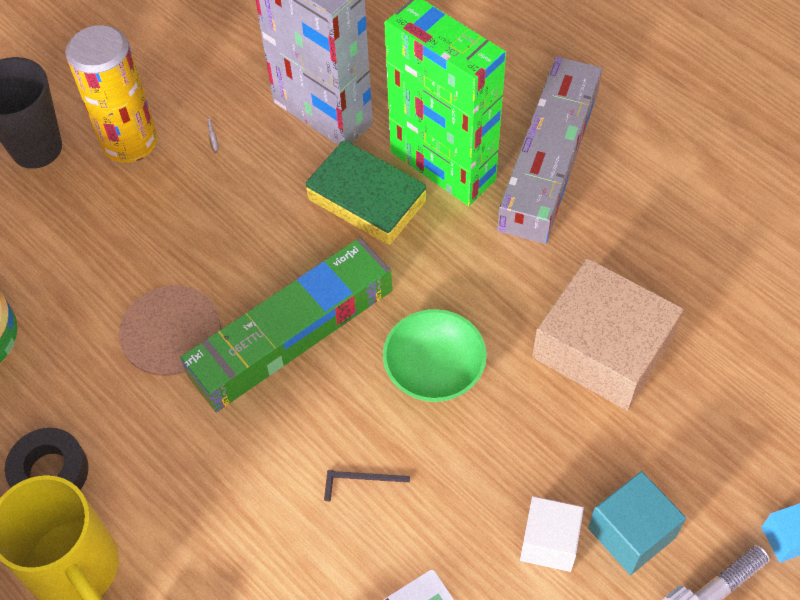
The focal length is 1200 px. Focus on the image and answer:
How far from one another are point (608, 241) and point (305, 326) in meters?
0.283

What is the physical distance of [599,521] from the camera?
0.896m

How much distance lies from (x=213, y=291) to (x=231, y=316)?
0.031 meters

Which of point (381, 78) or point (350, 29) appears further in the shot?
point (381, 78)

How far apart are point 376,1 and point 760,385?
0.539 meters

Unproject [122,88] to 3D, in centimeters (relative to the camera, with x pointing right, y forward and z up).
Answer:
(-23.8, 103.0, 18.1)

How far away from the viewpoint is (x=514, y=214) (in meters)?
1.037

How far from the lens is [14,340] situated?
101.6cm

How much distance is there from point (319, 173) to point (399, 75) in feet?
0.403

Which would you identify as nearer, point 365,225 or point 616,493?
point 616,493

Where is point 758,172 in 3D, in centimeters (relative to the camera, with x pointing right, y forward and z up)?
(32.7, 109.5, 11.6)

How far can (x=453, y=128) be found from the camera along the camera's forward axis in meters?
1.007

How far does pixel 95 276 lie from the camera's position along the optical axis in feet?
3.459

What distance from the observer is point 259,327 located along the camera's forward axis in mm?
982

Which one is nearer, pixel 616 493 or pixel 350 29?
pixel 616 493

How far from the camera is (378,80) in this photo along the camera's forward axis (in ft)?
3.805

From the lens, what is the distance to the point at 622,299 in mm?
973
